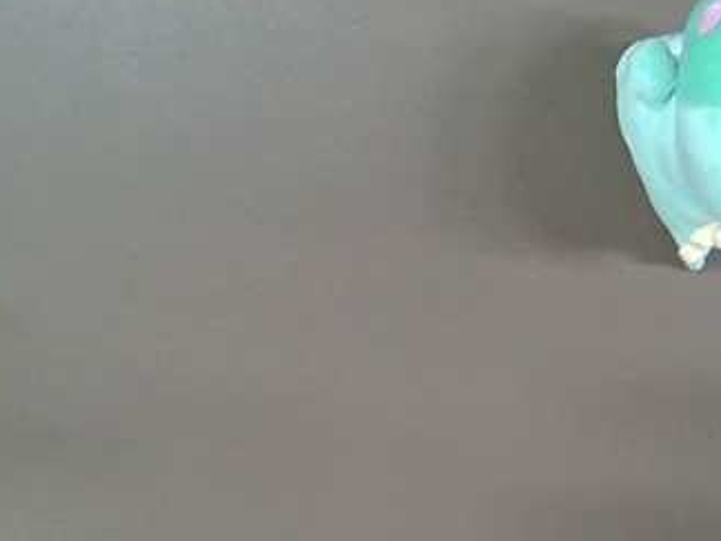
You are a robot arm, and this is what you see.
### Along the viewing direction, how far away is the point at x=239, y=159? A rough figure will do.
550 mm.

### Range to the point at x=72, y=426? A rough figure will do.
The point at x=72, y=426 sits about 589 mm away.

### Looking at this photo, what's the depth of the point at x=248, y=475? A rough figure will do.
578 mm from the camera.

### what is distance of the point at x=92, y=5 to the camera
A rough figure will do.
About 549 mm from the camera.

